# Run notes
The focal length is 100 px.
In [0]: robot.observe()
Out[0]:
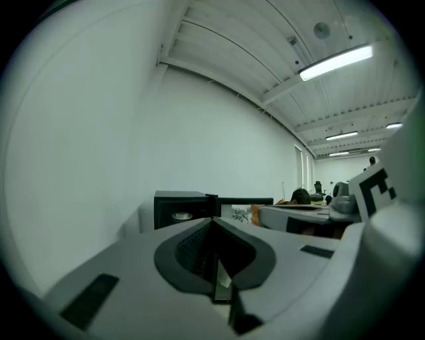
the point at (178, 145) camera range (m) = 1.04
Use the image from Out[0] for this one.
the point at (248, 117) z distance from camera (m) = 1.66
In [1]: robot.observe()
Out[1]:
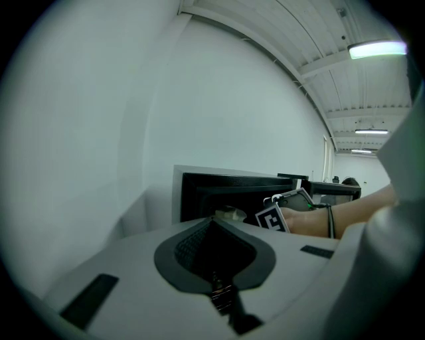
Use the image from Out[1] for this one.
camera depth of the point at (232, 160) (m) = 0.69
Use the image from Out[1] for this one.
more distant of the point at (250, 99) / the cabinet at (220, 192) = point at (250, 99)
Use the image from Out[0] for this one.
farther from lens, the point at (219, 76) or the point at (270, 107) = point at (270, 107)
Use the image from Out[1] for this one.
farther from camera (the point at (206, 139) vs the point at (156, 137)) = point at (206, 139)
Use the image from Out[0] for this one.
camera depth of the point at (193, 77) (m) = 1.20
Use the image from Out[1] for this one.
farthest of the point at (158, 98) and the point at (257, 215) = point at (158, 98)
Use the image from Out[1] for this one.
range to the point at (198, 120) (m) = 0.60
